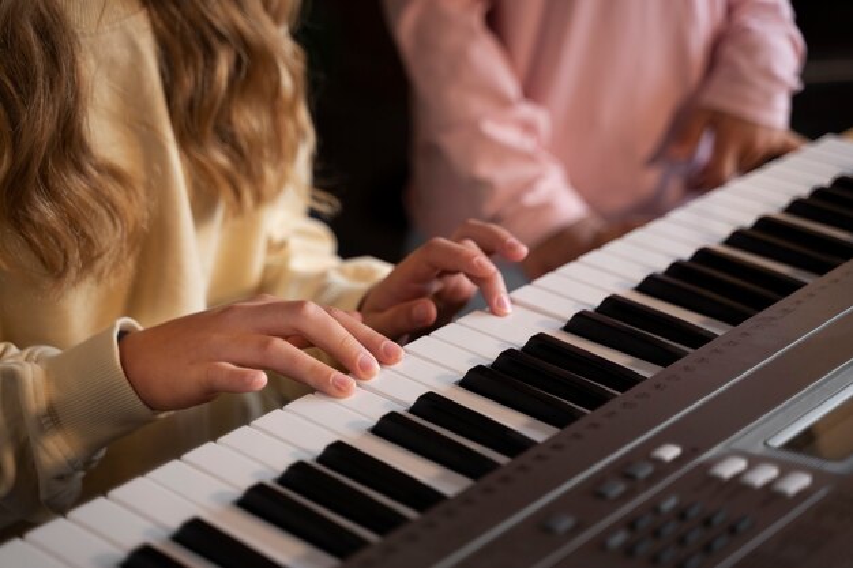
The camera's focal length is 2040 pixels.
[INFO] the ribbed cuff at 94,392 width (real): 0.3 feet
[INFO] the black piano key at 300,521 z distance from camera: 3.7 feet
[INFO] the white piano key at 383,447 range from camera: 3.9 feet
[INFO] the ribbed cuff at 94,392 range from camera: 4.3 feet
